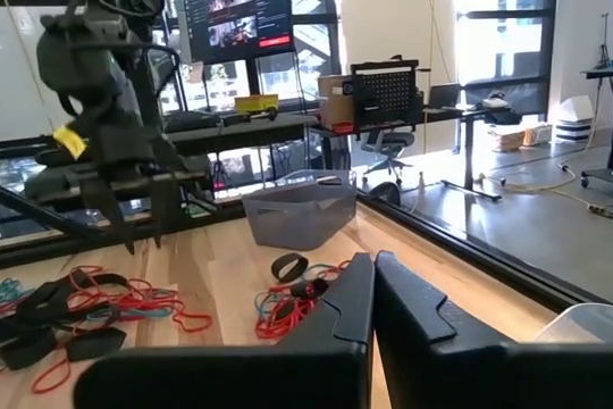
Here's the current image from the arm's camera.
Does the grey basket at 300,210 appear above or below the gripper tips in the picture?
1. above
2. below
1
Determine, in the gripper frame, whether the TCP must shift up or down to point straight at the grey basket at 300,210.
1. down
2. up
1
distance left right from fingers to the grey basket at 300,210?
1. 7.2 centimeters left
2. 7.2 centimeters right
1
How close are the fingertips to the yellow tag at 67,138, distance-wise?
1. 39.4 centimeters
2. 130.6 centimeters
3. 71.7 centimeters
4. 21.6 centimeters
1
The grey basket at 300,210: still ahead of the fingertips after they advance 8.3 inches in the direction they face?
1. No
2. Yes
2
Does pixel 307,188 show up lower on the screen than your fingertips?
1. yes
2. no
2
